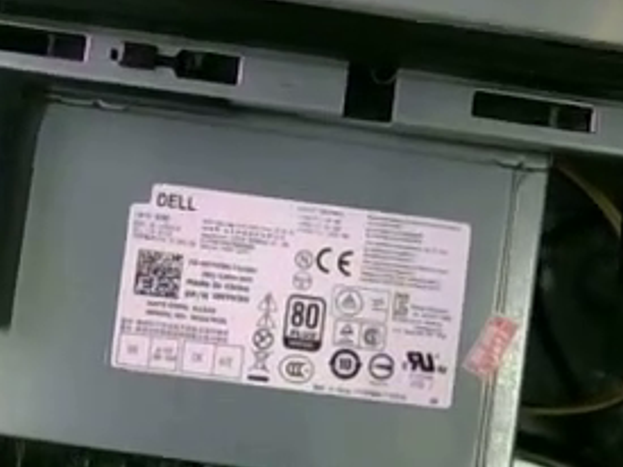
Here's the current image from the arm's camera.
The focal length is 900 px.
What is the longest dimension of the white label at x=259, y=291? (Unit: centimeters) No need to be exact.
~8 cm.
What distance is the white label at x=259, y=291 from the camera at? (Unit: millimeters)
~203 mm.
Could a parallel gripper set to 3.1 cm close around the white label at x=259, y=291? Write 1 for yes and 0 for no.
0
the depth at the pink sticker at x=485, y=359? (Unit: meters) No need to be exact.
~0.20 m.
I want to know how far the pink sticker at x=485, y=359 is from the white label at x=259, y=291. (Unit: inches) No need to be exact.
~2 in.
